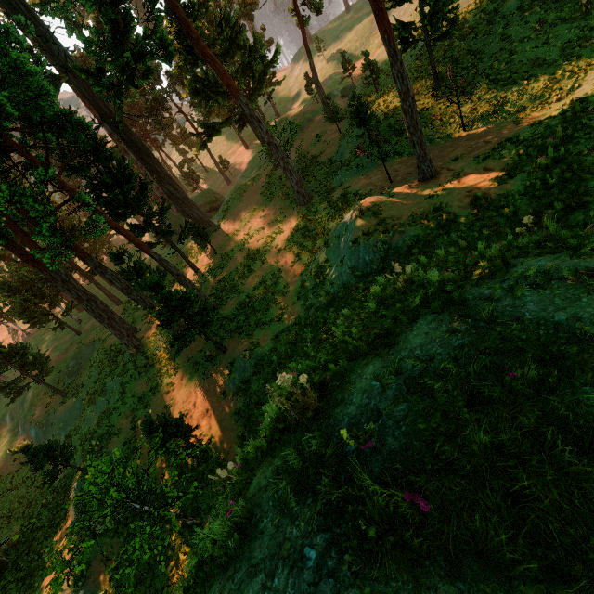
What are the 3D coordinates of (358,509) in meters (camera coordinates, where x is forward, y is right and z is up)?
(2.37, 0.49, -1.69)

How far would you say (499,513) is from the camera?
191 cm

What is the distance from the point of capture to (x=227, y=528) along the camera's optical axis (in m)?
3.04

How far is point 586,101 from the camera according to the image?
36.3ft

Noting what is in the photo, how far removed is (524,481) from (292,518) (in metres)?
1.94

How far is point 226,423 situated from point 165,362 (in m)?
7.75

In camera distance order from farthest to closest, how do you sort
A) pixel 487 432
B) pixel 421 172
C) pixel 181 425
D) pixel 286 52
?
pixel 286 52
pixel 421 172
pixel 181 425
pixel 487 432

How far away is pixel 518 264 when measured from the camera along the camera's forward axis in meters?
4.92

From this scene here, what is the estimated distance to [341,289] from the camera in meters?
13.6

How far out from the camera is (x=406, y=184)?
15570 millimetres

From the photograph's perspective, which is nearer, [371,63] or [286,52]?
[371,63]

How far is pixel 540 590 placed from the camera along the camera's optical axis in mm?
1603

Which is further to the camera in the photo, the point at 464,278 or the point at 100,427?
the point at 100,427

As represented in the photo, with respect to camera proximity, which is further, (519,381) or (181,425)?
(181,425)

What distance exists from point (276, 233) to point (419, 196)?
13119mm

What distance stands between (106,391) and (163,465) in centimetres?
1170

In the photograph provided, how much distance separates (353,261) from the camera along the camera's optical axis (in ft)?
44.0

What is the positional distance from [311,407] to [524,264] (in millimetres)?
4105

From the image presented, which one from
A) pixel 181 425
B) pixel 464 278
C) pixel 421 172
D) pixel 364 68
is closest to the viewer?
pixel 464 278

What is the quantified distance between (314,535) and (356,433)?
911 mm

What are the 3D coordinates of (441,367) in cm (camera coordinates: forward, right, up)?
(306, 149, -72)

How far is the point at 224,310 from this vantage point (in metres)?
20.7

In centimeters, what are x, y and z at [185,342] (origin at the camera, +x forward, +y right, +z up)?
(1509, -568, -229)
